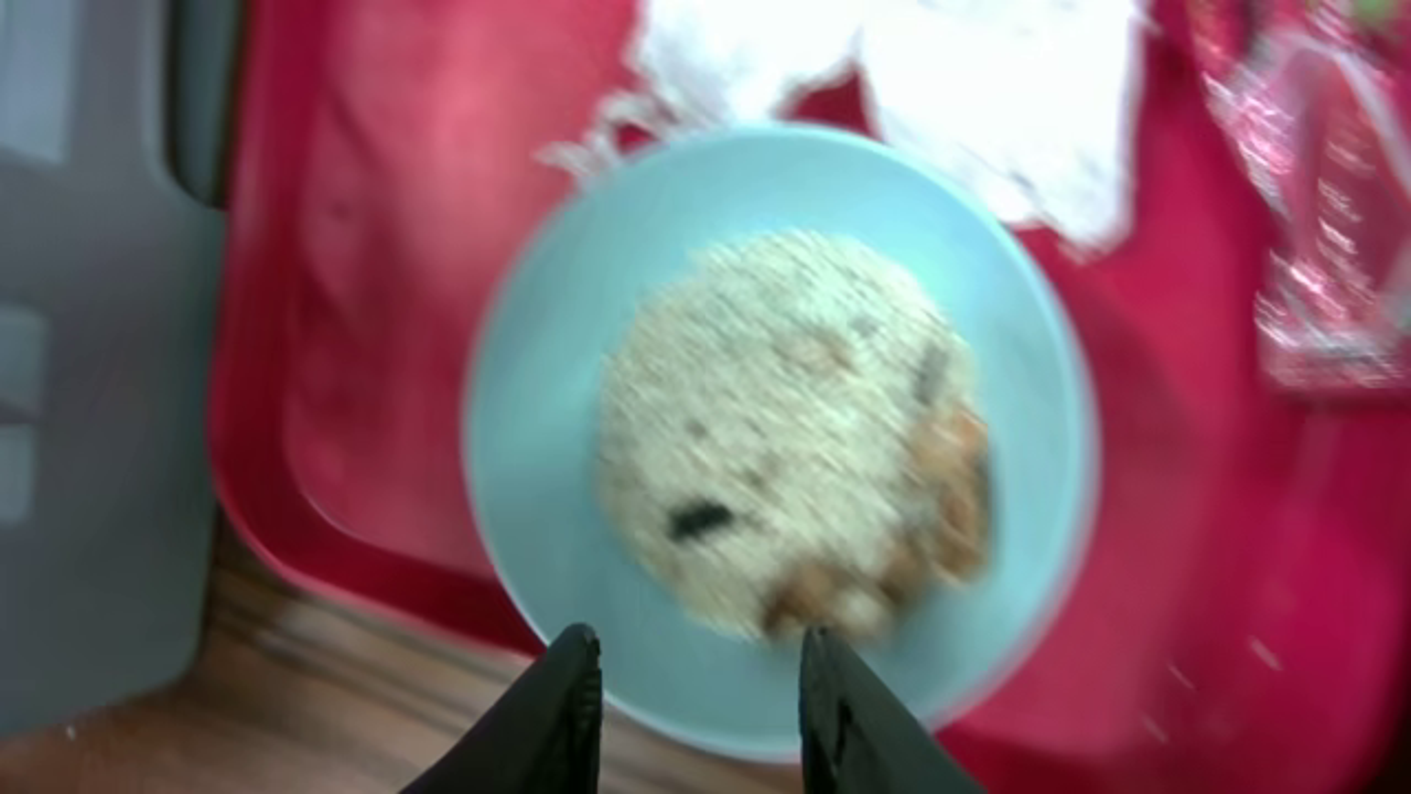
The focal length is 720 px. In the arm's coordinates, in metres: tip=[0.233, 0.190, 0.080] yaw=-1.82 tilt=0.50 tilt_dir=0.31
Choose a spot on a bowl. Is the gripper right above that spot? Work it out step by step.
Bowl: pixel (728, 186)
Where the gripper would land: (786, 545)
Gap right in the image ≈ -0.012 m
Gap up in the image ≈ 0.080 m
Image right, in the arm's axes = (cos(yaw), sin(yaw)) = (cos(-1.82), sin(-1.82)) = (-0.247, -0.969)
Image up, in the arm's axes = (-sin(yaw), cos(yaw)) = (0.969, -0.247)
Move = gap right × image right + gap up × image up = -0.012 × (-0.247, -0.969) + 0.080 × (0.969, -0.247) = (0.080, -0.008) m
Target = tip + move = (0.233, 0.190) + (0.080, -0.008) = (0.313, 0.182) m
Length of the move = √(0.080² + (-0.008)²) = 0.080 m
Lined up (within 0.02 m)? 0.080 ≥ 0.02, so no
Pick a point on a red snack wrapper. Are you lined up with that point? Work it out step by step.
Red snack wrapper: pixel (1301, 58)
Where the gripper would land: (786, 545)
Gap right in the image ≈ 0.101 m
Gap up in the image ≈ 0.102 m
Image right, in the arm's axes = (cos(yaw), sin(yaw)) = (cos(-1.82), sin(-1.82)) = (-0.247, -0.969)
Image up, in the arm's axes = (-sin(yaw), cos(yaw)) = (0.969, -0.247)
Move = gap right × image right + gap up × image up = 0.101 × (-0.247, -0.969) + 0.102 × (0.969, -0.247) = (0.074, -0.123) m
Target = tip + move = (0.233, 0.190) + (0.074, -0.123) = (0.307, 0.067) m
Length of the move = √(0.074² + (-0.123)²) = 0.144 m
Lined up (within 0.02 m)? 0.144 ≥ 0.02, so no
